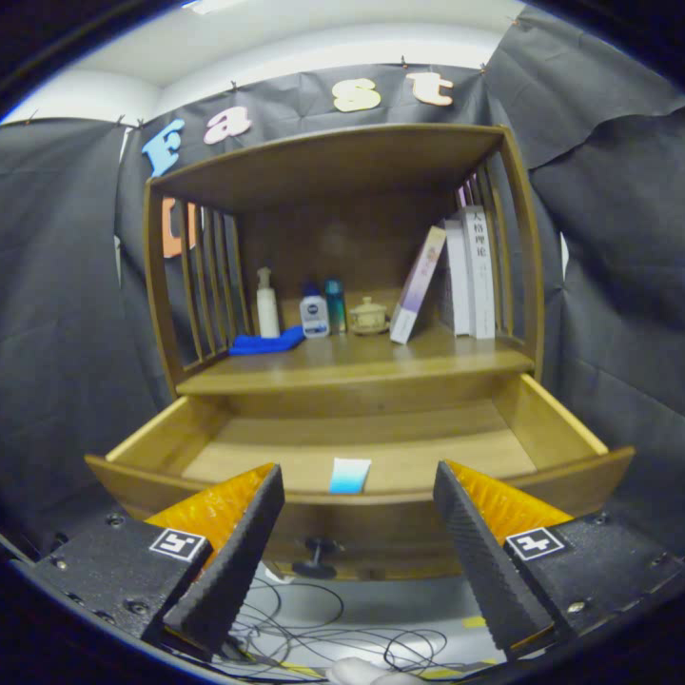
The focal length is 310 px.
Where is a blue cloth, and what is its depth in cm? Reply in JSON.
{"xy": [266, 342], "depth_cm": 59.4}
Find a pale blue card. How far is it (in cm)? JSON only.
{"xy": [349, 475], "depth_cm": 34.2}
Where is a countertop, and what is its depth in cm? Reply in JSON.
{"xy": [355, 366], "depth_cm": 44.1}
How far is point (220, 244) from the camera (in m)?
0.58
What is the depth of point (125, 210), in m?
0.87
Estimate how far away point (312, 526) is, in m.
0.17
